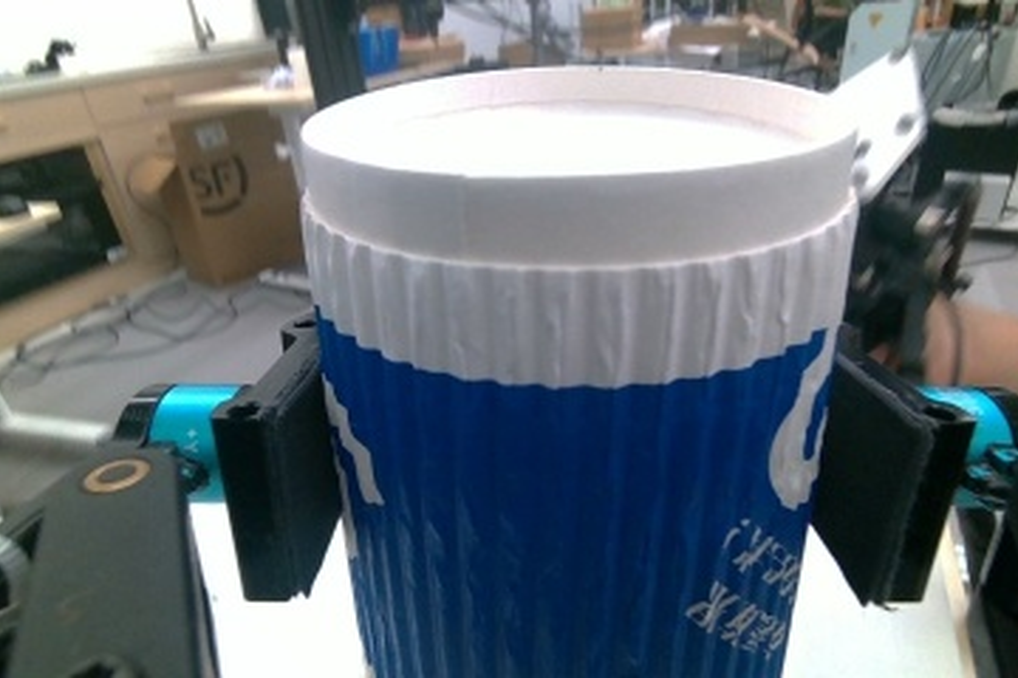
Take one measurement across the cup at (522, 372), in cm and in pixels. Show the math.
Real size ≈ 5.9 cm
Endpoints: (323, 372), (829, 372)
Size in the image = 829 - 323 = 506 px
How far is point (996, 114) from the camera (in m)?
2.302
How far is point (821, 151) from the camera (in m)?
0.057
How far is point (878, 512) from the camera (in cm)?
7.7
